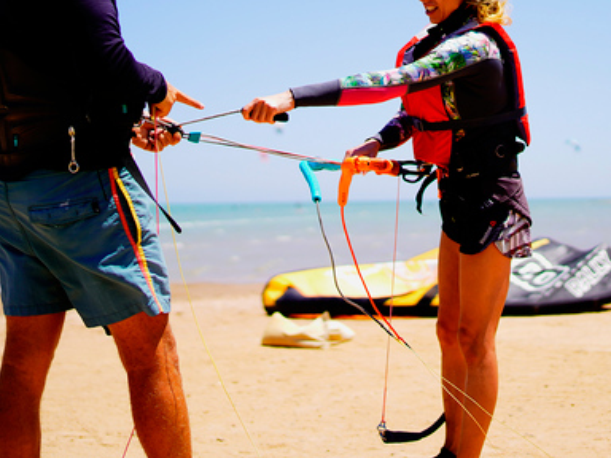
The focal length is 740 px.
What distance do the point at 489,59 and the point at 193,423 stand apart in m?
2.58

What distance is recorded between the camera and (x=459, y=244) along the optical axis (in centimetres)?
287

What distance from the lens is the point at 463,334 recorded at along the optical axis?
111 inches

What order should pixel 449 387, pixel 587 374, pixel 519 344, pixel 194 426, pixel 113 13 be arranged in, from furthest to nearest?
pixel 519 344 > pixel 587 374 > pixel 194 426 > pixel 449 387 > pixel 113 13

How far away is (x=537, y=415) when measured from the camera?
398 cm

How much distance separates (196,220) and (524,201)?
48.2 meters

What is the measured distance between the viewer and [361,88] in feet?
8.10

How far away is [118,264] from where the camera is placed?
210 centimetres

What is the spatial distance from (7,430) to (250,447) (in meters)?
1.67

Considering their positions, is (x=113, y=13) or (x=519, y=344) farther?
(x=519, y=344)

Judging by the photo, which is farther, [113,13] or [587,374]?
[587,374]

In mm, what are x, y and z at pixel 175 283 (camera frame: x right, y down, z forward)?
(-2193, 934, 12967)

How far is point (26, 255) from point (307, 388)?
2974 mm

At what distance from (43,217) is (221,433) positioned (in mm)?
2242

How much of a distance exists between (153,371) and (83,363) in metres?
3.95

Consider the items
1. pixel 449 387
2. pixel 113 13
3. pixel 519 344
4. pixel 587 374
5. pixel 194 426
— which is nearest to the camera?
pixel 113 13

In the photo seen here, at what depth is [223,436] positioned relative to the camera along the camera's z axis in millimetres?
3941

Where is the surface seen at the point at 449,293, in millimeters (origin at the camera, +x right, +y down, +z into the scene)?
(589, 263, 2998)

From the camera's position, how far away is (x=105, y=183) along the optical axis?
2.14 meters

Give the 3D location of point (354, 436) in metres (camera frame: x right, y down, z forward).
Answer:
(0.26, 1.08, 3.87)

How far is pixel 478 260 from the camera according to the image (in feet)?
9.07

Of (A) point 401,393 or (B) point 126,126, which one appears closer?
(B) point 126,126

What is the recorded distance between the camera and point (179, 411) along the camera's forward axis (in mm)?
2253
